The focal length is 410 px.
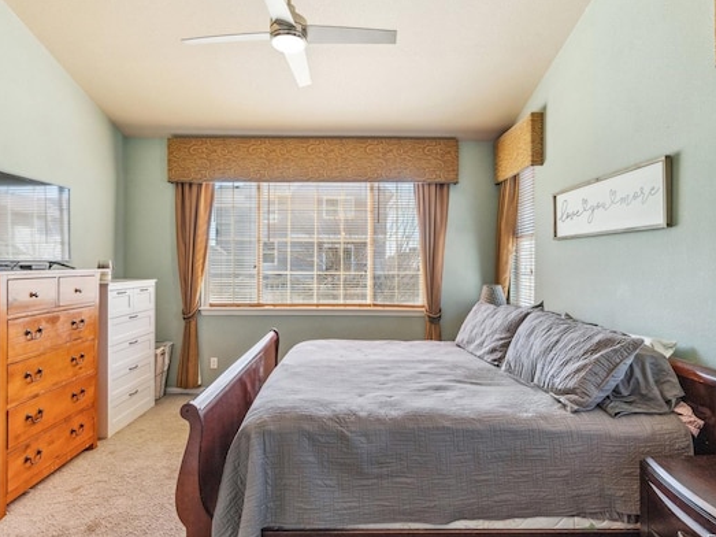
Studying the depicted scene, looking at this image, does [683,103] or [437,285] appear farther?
[437,285]

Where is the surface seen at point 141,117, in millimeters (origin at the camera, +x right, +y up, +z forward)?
(-2064, 1445, 3893)

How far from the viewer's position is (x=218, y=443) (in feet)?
5.53

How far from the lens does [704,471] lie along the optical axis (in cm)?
131

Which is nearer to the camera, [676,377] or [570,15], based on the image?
[676,377]

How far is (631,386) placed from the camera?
1737mm

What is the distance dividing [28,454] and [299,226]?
275 cm

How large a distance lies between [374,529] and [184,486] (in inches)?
27.8

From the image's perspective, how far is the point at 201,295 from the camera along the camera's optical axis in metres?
4.25

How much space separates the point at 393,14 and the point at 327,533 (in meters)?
2.94

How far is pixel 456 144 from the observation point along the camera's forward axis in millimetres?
4127

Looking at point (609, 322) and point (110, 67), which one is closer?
point (609, 322)

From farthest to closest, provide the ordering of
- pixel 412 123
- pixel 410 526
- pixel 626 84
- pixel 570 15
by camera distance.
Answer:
pixel 412 123, pixel 570 15, pixel 626 84, pixel 410 526

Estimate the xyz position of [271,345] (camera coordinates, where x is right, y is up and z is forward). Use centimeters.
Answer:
(-61, -55, 294)

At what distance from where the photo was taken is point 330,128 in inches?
160

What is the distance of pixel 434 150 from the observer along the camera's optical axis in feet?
13.5

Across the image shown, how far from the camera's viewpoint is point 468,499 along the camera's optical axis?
4.98 feet

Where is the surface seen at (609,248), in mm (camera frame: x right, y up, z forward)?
(1470, 118, 2403)

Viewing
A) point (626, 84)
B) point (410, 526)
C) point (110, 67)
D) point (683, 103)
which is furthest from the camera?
point (110, 67)

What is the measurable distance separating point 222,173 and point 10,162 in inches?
65.7

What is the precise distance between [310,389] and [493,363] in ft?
3.89

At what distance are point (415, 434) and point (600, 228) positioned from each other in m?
1.75

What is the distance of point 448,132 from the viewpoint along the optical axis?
4.10m
